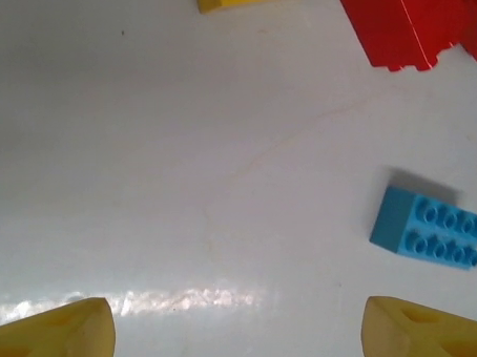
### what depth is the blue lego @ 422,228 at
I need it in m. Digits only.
0.21

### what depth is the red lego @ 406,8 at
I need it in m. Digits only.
0.16

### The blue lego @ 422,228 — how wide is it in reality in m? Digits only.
0.03

